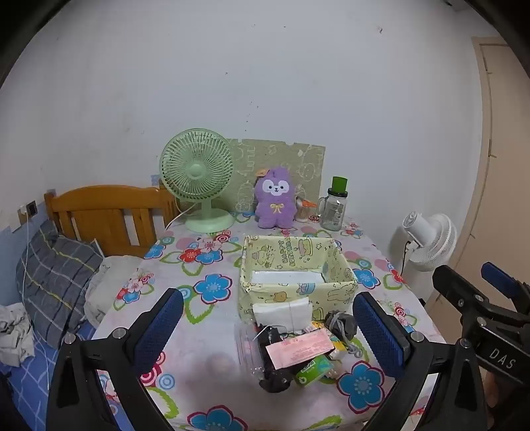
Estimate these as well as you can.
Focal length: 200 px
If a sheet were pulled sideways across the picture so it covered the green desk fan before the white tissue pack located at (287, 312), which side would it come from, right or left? left
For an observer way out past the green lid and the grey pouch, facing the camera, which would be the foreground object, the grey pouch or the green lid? the green lid
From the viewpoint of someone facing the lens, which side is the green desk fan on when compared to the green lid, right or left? right
